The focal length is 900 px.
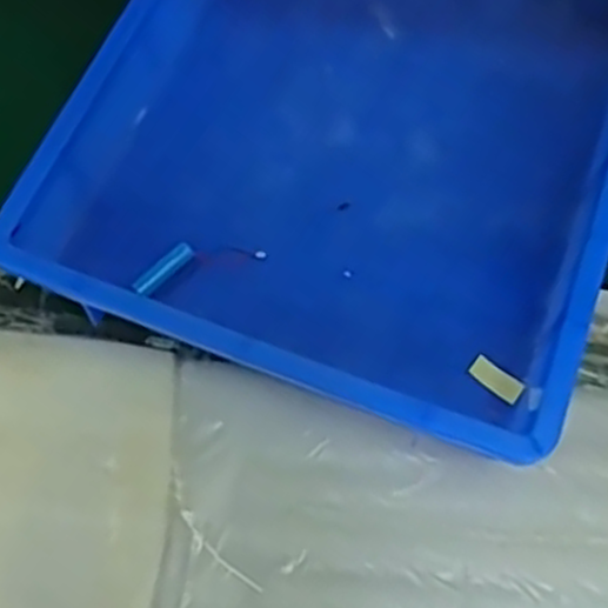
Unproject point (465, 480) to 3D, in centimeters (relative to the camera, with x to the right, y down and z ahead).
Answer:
(9.8, 10.7, 56.2)

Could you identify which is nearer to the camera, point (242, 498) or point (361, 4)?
point (242, 498)

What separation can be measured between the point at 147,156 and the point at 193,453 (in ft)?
0.734

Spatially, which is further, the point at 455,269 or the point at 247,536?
the point at 455,269

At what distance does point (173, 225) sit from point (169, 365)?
10.4 centimetres

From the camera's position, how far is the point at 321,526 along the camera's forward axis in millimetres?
554

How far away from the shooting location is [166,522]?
21.91 inches

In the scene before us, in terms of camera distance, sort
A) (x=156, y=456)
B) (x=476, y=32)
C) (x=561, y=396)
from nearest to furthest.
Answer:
(x=561, y=396) < (x=156, y=456) < (x=476, y=32)

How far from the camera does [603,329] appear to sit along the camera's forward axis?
610mm

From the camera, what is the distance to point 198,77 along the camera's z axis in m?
0.688

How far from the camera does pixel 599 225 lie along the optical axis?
0.565 metres

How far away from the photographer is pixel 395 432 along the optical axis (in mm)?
572

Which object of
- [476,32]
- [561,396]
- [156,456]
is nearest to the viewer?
[561,396]

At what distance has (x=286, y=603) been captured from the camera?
0.547 meters

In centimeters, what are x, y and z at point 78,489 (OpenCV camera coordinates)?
(-14.0, 11.4, 55.8)

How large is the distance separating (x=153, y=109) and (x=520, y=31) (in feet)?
0.973

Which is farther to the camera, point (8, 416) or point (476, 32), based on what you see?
point (476, 32)

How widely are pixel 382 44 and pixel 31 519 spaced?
0.440 m

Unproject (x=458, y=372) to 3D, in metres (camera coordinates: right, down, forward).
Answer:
(0.101, 0.044, 0.597)

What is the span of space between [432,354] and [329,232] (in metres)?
0.113

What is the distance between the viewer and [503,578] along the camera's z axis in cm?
54.6

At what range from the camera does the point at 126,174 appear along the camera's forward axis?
0.649 metres

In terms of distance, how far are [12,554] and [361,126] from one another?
0.382 metres
